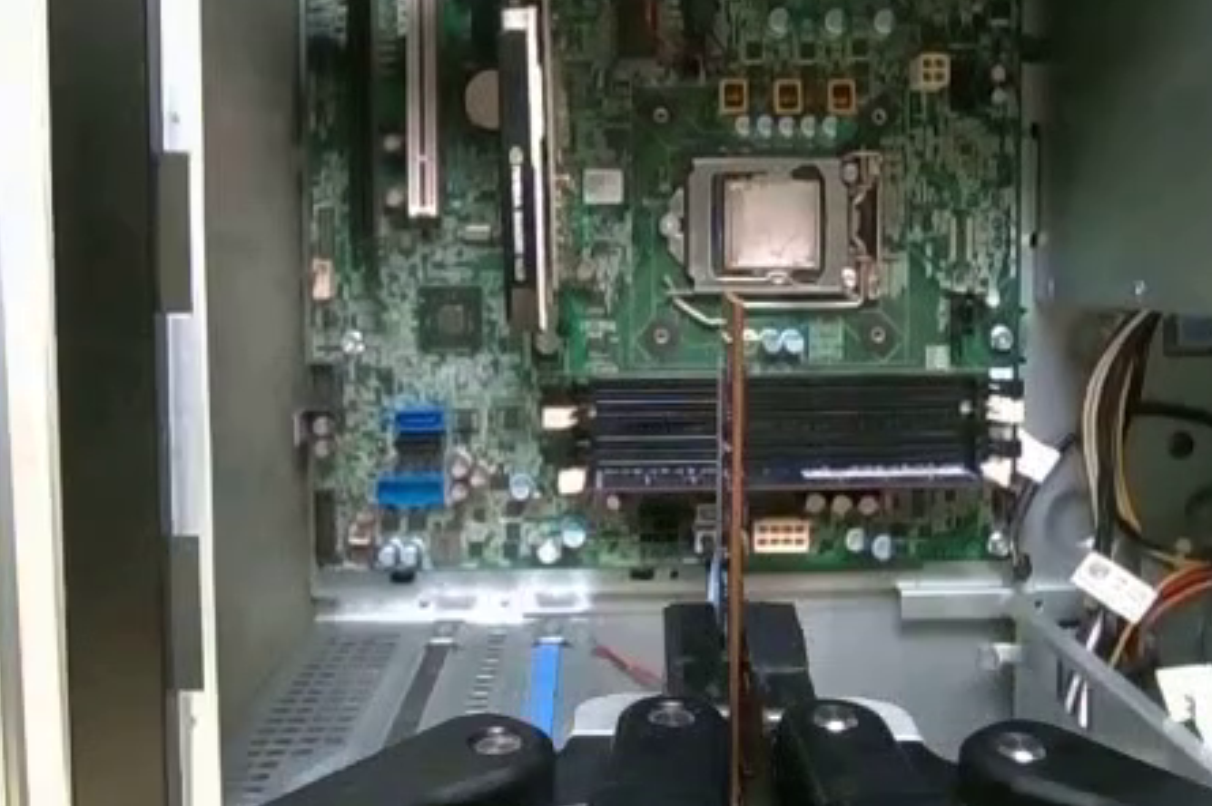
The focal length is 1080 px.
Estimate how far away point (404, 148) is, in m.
0.355
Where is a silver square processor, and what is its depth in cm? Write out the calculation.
Position in the image: (769, 235)
Opposite edges: (723, 224), (821, 224)
Size in the image = 821 - 723 = 98 px
True size ~ 3.3 cm
Depth = focal length * true size / size in the image = 1080 * 3.3 / 98 = 36.4 cm
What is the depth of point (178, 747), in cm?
21.9
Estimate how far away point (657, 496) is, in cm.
37.2
